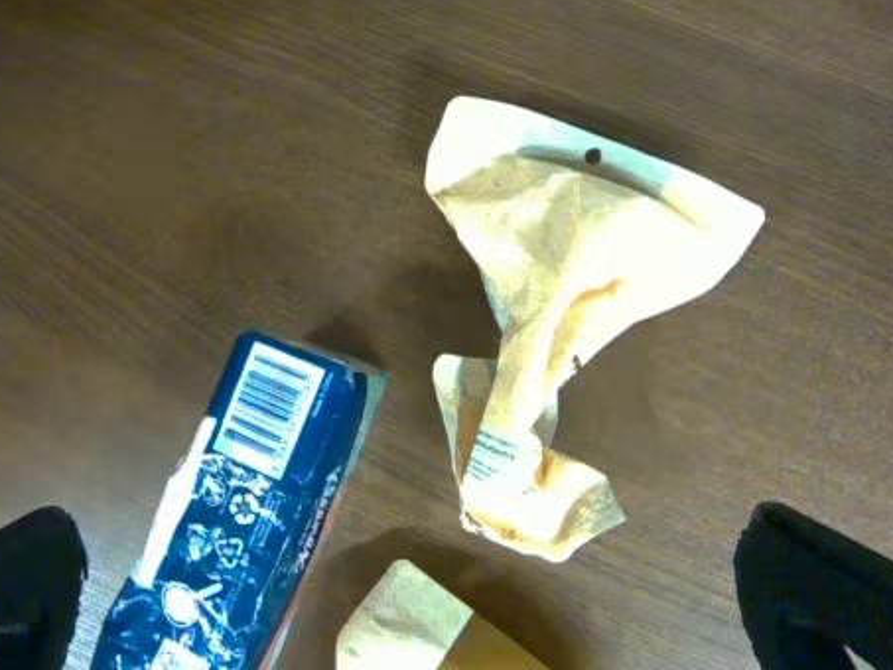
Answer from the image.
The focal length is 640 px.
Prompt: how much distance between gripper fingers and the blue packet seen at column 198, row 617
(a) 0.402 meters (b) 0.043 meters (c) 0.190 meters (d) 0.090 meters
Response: c

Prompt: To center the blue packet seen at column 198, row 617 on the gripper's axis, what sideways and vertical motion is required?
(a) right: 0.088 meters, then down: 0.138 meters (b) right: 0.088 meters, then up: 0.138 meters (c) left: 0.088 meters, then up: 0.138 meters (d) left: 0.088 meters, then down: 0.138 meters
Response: d

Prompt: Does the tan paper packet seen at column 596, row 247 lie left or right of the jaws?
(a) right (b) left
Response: a

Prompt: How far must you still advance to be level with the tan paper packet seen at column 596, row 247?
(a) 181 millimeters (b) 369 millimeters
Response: a

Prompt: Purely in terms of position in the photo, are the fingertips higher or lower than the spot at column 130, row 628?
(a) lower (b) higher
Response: b

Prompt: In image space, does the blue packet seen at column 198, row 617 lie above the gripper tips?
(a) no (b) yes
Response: a

